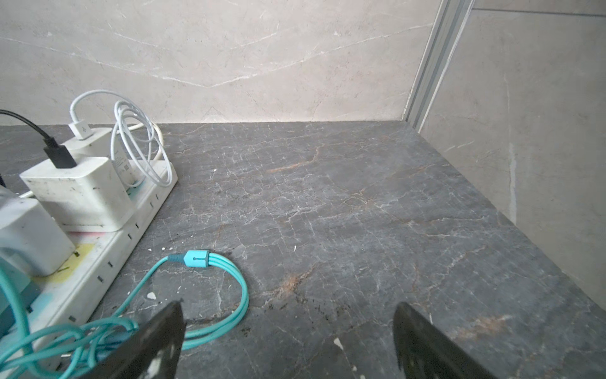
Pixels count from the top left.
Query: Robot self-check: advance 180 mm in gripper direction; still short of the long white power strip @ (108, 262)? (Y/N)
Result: N.
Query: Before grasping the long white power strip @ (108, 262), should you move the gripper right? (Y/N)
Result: N.
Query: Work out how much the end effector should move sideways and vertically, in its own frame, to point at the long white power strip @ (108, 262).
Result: 161 mm to the left / 47 mm down.
